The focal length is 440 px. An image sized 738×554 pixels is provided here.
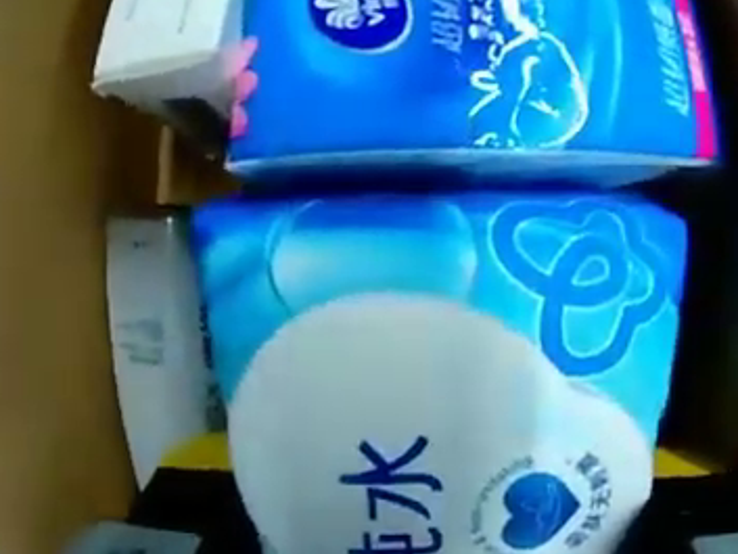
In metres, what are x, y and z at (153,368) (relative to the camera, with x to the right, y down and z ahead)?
(-0.055, 0.024, 0.102)

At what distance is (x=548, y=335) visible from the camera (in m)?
0.071

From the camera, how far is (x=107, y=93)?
69mm

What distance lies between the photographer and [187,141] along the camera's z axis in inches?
5.04

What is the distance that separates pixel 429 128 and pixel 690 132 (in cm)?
4.9

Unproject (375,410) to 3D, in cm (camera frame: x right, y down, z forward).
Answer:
(0.1, 2.1, 6.7)

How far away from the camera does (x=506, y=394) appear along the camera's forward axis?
66 millimetres

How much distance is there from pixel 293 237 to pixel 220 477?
5.2 centimetres

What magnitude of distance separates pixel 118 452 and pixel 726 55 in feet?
0.582

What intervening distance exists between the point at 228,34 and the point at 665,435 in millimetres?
131

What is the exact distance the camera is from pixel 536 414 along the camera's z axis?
0.215ft

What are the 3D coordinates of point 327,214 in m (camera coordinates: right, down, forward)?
(-0.008, -0.011, 0.078)

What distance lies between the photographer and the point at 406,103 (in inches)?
2.53

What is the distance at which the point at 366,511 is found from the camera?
2.65 inches

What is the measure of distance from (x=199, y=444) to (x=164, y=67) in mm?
80

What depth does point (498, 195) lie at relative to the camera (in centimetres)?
7.6

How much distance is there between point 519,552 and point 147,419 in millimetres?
94

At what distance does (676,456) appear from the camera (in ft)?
0.249

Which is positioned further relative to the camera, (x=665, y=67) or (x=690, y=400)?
(x=690, y=400)
